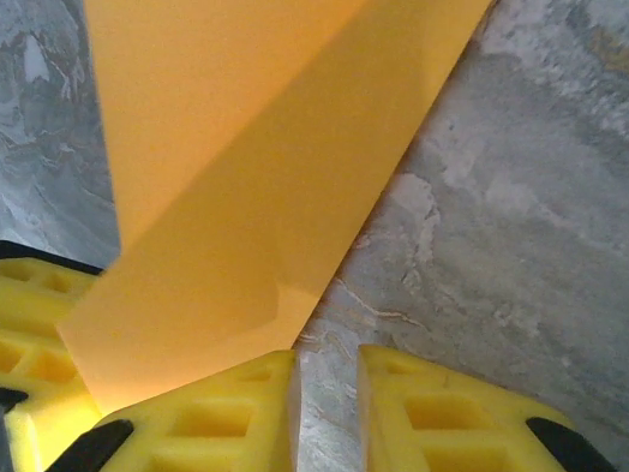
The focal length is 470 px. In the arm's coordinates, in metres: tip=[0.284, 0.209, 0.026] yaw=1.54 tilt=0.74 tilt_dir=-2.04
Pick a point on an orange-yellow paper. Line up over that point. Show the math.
Orange-yellow paper: pixel (279, 42)
Spot straight below the gripper: (363, 348)
Offset right in the image ≈ -0.020 m
Offset up in the image ≈ 0.065 m
Image right, in the arm's axes = (cos(yaw), sin(yaw)) = (cos(1.54), sin(1.54)) = (0.031, 1.000)
Image up, in the arm's axes = (-sin(yaw), cos(yaw)) = (-1.000, 0.031)
Move = offset right × image right + offset up × image up = -0.020 × (0.031, 1.000) + 0.065 × (-1.000, 0.031) = (-0.066, -0.018) m
Target = tip + move = (0.284, 0.209) + (-0.066, -0.018) = (0.218, 0.191) m
Length of the move = √((-0.066)² + (-0.018)²) = 0.068 m
Lined up to begin with (within 0.02 m)? 0.068 ≥ 0.02, so no
